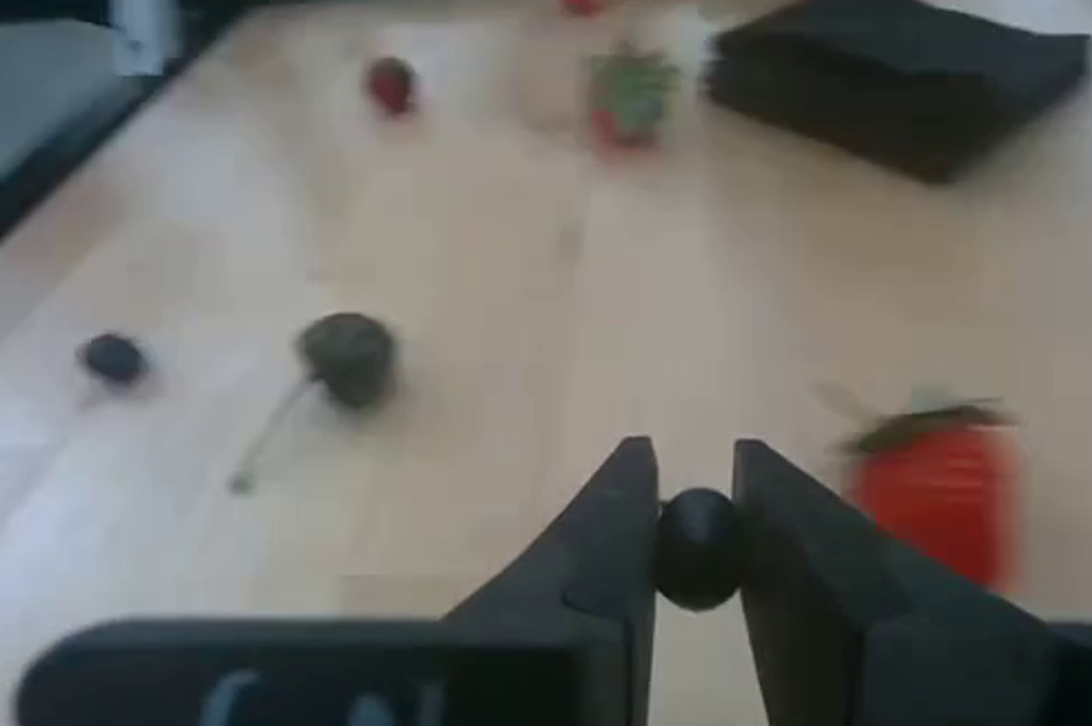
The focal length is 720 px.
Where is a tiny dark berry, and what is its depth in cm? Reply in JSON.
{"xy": [696, 542], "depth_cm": 8.8}
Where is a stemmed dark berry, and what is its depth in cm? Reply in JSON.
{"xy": [348, 352], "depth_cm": 18.6}
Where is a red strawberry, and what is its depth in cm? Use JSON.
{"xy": [937, 486], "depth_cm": 13.3}
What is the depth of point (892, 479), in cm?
13.8
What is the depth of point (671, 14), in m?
0.380
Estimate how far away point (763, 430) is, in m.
0.176
